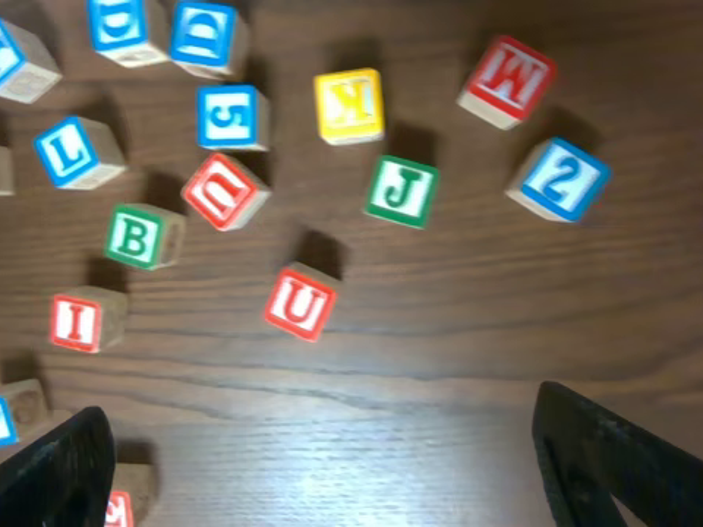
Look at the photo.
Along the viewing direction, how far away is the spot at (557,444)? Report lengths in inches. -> ~3.6in.
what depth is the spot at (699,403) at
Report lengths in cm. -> ~26.6cm.
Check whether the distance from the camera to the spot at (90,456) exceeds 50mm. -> Yes.
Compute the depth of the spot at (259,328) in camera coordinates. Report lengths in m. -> ~0.279m.
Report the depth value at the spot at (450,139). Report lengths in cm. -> ~25.9cm.
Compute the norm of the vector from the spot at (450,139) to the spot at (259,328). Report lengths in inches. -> ~5.9in.
